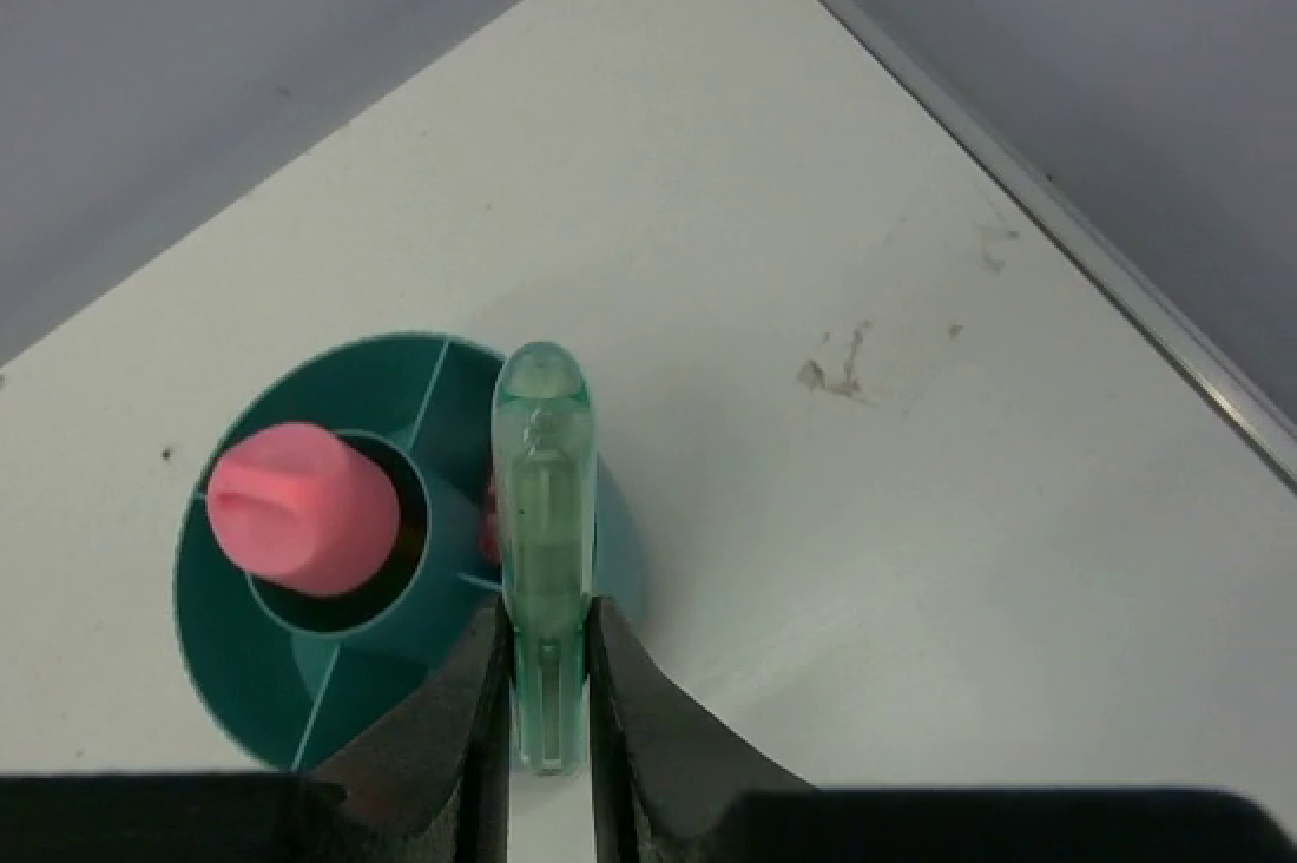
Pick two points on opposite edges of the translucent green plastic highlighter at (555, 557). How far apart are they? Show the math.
True size: about 1.2 cm
Edge pixels: (503, 557), (593, 557)
Size in pixels = 593 - 503 = 90 px
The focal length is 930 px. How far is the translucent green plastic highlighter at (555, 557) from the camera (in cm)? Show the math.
Distance from the camera = focal length * true size / size in pixels = 930 * 1.2 / 90 = 12.4 cm
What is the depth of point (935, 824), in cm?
3.3
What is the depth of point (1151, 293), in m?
0.349
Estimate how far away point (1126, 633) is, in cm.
31.2
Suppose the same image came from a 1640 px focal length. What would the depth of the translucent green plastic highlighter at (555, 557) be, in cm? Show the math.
Distance from the camera = focal length * true size / size in pixels = 1640 * 1.2 / 90 = 21.9 cm
